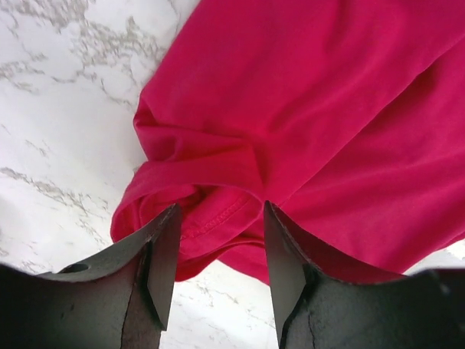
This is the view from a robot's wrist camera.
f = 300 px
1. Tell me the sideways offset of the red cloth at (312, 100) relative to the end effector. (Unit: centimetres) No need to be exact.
Around 5 centimetres right.
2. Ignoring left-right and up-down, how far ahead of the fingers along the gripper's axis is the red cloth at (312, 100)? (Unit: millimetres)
Around 55 millimetres to go.
